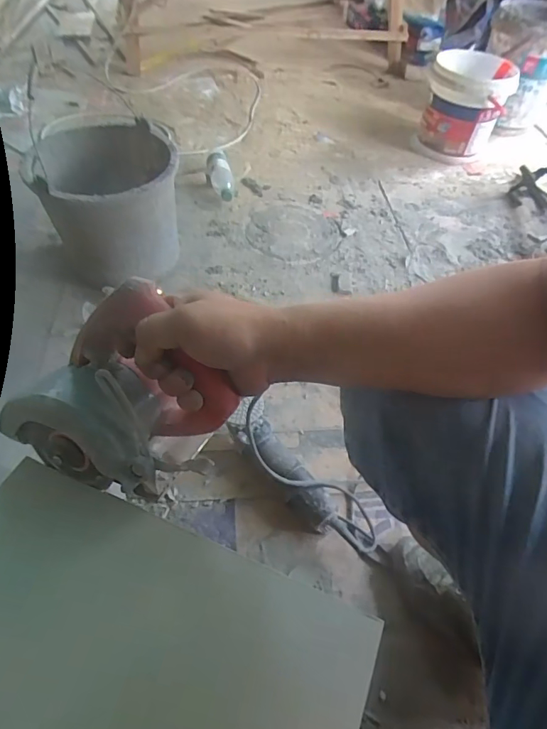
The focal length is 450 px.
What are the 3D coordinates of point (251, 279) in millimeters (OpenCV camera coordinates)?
(-53, -203, 1073)

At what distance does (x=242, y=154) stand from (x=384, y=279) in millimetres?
658

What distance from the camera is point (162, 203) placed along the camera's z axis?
2.852 ft

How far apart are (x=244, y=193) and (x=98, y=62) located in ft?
3.577

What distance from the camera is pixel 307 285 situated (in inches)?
42.85

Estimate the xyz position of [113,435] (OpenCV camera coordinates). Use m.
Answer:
(-0.125, 0.056, 0.350)

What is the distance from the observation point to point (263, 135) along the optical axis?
1542 millimetres

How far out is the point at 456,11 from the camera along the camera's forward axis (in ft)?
6.354

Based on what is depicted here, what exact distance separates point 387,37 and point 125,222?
1705 millimetres

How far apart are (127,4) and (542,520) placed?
1983mm

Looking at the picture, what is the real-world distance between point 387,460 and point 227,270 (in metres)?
0.775

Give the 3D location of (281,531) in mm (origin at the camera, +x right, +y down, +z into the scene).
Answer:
(13, 266, 715)

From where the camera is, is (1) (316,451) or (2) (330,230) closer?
(1) (316,451)

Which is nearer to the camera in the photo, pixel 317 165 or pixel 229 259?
pixel 229 259

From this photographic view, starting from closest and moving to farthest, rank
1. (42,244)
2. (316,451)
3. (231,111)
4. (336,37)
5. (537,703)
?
(537,703) < (316,451) < (42,244) < (231,111) < (336,37)

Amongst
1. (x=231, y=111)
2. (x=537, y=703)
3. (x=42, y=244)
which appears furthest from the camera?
(x=231, y=111)

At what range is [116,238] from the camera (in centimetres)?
89.7

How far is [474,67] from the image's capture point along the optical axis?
4.575ft

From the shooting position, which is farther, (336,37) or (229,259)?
(336,37)

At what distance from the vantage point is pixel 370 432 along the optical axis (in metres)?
0.431

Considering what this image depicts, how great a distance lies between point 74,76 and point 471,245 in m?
1.623

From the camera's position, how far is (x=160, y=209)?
0.879 meters

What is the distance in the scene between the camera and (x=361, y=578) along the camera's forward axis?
689 mm
